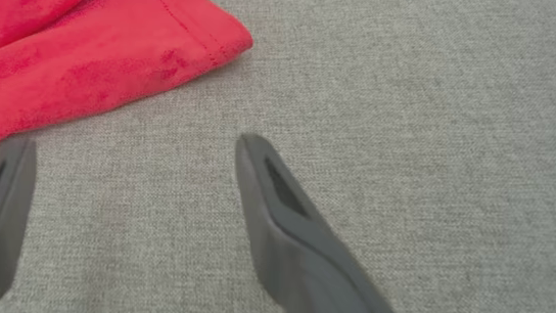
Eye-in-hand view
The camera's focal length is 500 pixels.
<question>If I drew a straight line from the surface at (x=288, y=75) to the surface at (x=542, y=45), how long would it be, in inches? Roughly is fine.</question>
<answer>Around 4 in.</answer>
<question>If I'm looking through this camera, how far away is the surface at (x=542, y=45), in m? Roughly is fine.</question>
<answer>0.22 m, roughly.</answer>
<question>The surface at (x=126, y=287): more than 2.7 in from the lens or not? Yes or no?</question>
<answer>Yes.</answer>
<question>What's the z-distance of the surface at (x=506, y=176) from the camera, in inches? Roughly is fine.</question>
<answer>I'd estimate 7 in.</answer>
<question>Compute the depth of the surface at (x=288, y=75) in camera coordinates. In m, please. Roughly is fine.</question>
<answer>Maybe 0.20 m.</answer>
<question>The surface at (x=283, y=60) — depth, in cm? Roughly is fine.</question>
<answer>I'd say 21 cm.</answer>
